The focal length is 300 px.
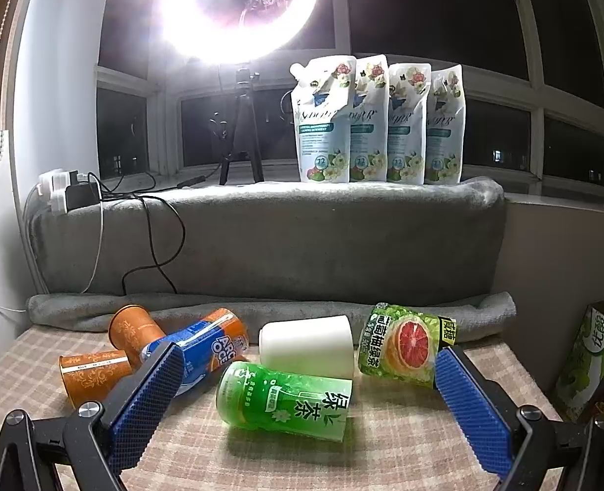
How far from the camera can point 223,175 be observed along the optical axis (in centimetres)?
49.5

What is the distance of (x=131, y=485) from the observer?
0.172 metres

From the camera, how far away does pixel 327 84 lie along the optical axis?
0.447 m

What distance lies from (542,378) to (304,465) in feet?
1.915

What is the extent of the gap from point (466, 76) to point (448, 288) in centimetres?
101.9

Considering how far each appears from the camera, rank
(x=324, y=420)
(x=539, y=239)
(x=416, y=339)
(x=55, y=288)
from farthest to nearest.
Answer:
(x=55, y=288) → (x=539, y=239) → (x=416, y=339) → (x=324, y=420)

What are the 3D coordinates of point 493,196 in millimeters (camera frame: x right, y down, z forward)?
(266, -71, 361)

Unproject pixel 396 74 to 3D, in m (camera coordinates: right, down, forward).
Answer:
(0.161, -0.297, 0.449)

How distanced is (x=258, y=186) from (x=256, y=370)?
0.246 metres

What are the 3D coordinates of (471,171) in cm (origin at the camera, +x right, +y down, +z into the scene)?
(67.9, -30.7, 106.6)

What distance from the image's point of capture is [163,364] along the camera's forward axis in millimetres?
90

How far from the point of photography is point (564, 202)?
39.5cm

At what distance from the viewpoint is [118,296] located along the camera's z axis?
0.421 m

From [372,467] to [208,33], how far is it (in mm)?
625

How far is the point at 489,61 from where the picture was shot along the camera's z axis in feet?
3.032

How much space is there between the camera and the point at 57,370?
301mm

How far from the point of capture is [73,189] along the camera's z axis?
410 millimetres

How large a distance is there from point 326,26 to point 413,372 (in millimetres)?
1166

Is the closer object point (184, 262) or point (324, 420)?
point (324, 420)

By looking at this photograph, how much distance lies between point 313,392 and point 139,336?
22.5cm

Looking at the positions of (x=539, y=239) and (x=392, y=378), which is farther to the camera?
(x=539, y=239)

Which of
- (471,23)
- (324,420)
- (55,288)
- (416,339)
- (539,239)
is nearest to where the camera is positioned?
(324,420)

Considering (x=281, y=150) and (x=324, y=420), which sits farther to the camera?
(x=281, y=150)
